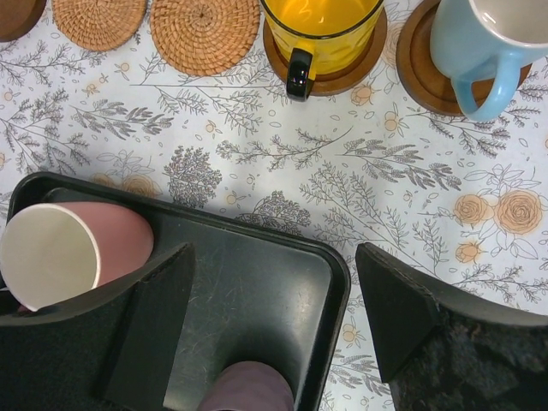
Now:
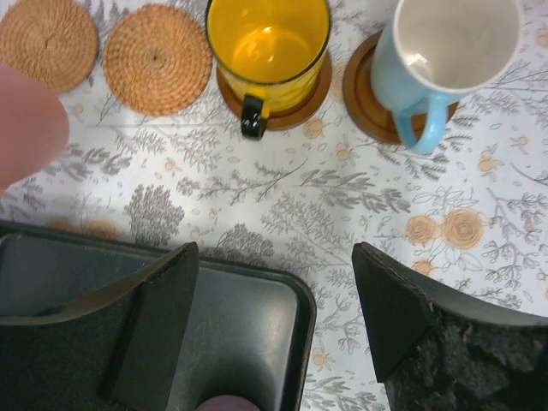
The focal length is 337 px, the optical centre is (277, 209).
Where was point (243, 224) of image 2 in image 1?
[281, 192]
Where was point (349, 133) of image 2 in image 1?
[400, 101]
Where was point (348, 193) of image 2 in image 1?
[393, 165]
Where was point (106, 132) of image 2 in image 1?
[150, 91]
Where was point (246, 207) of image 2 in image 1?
[285, 174]
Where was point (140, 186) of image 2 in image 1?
[180, 147]
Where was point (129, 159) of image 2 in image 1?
[171, 120]
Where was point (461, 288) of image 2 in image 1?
[510, 276]
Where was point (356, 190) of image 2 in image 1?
[403, 163]
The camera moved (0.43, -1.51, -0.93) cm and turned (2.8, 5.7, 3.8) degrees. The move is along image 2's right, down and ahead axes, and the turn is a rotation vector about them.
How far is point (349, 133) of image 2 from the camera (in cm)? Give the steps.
Match in image 1: (400, 101)
Lens distortion: small
With the camera's turn undone = (400, 101) rotated by (-2.8, -5.7, -3.8) degrees = (355, 115)
Shift in y = 115 - 133 = -18 px
Pixels from centre = 115 - 209 = -94 px
Depth = (focal length * move down - pixels from centre * move ahead) / shift = (337 * (-1.51) - (-94) * (-0.93)) / (-18) = (-508.87 - 87.42) / (-18) = -596.29 / (-18) = 33.1 cm
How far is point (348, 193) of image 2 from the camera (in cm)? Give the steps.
Match in image 1: (393, 165)
Lens distortion: small
With the camera's turn undone = (393, 165) rotated by (-2.8, -5.7, -3.8) degrees = (354, 176)
Shift in y = 176 - 193 = -17 px
Pixels from centre = 176 - 209 = -33 px
Depth = (focal length * move down - pixels from centre * move ahead) / shift = (337 * (-1.51) - (-33) * (-0.93)) / (-17) = (-508.87 - 30.69) / (-17) = -539.56 / (-17) = 31.7 cm
